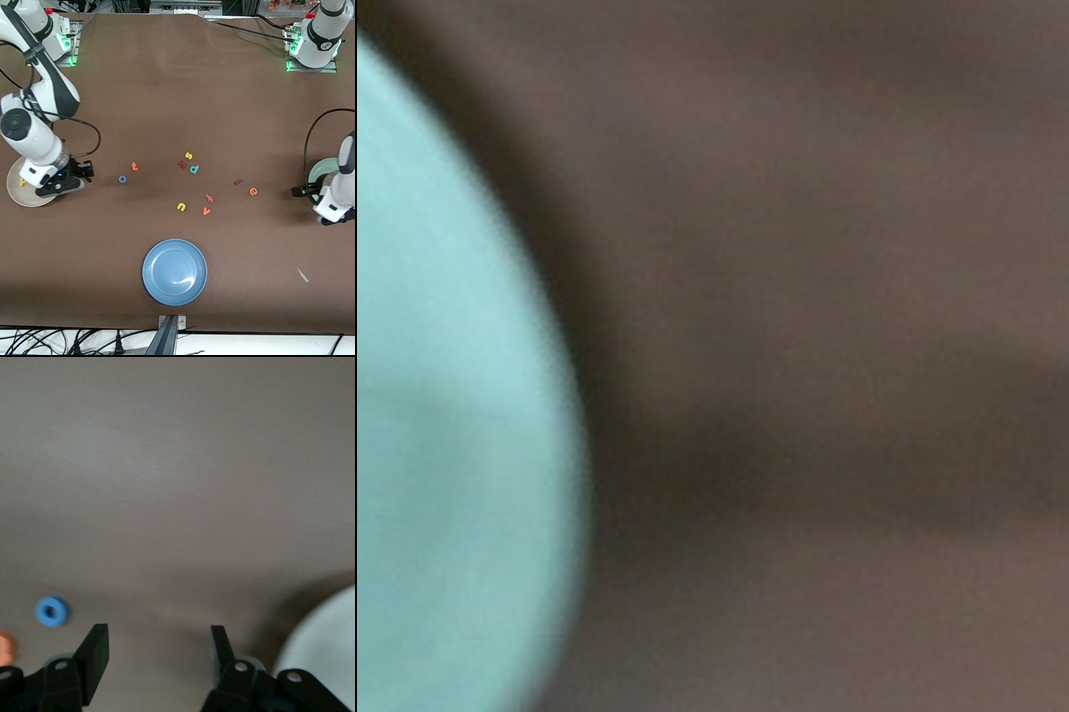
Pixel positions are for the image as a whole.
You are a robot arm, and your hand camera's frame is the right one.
distance from camera to the surface at column 972, row 310? (Unit: m) Just the number.
0.221
How far from the camera would you say the surface at column 1026, row 479 is? (Unit: m) Just the number.
0.235
What's the camera depth reading for the surface at column 931, row 218? (Unit: m) Just the number.
0.215
I want to know how far the surface at column 392, row 52 is from the camera. (Unit: m) Just the number.
0.215
Depth of the surface at column 606, row 456 from the viewer? (Unit: m) Just the number.
0.243
